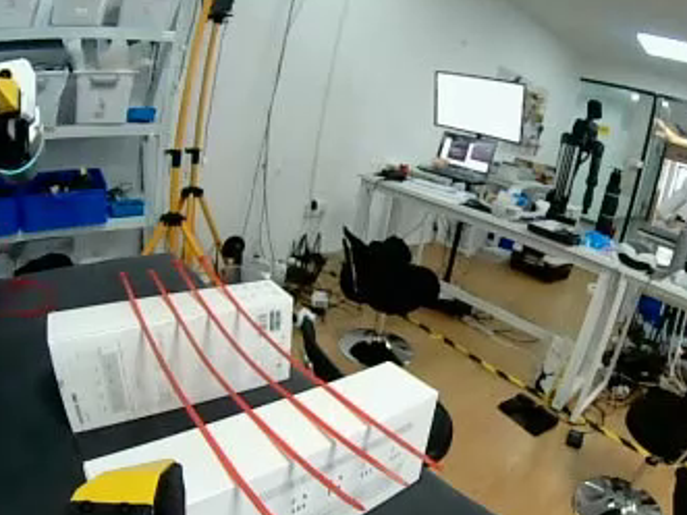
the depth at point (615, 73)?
177.3 in

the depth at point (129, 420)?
16.2 in

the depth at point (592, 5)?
118.5 in

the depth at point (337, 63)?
112.7 in

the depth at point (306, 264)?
116.5 in

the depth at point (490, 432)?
62.6 in

